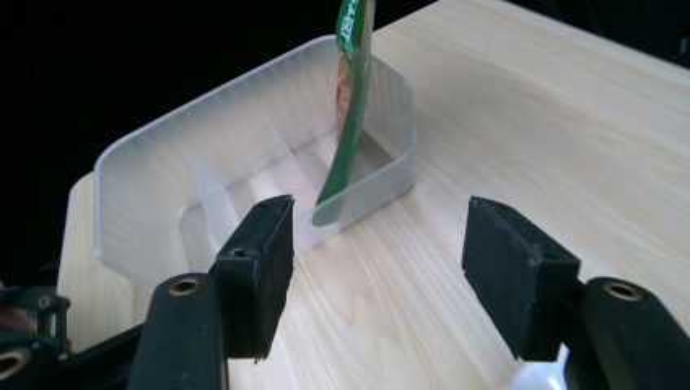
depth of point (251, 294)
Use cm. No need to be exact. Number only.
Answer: 7
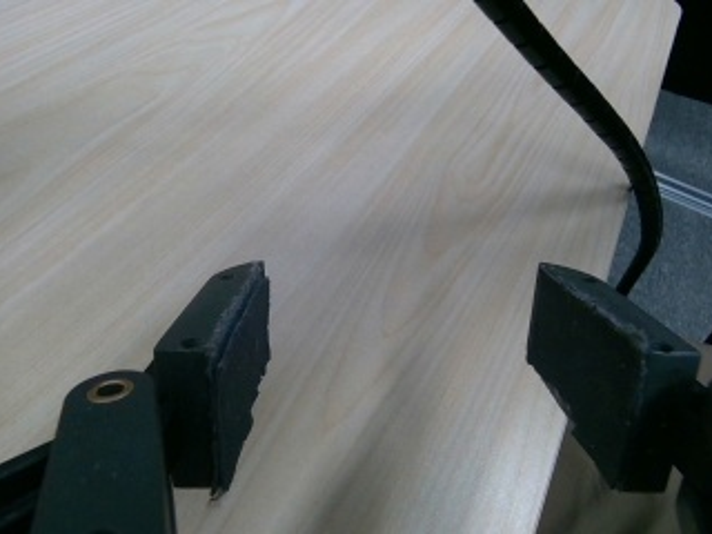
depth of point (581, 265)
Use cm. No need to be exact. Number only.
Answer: 20
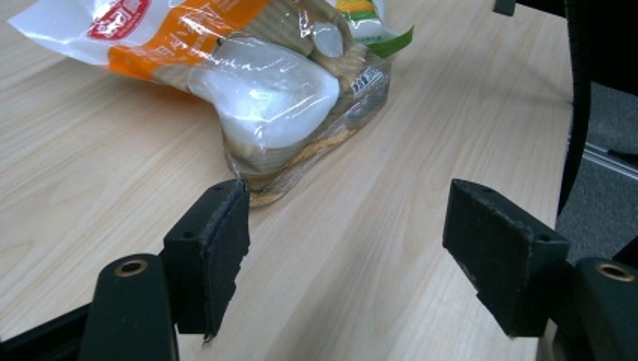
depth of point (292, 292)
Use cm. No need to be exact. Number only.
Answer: 16
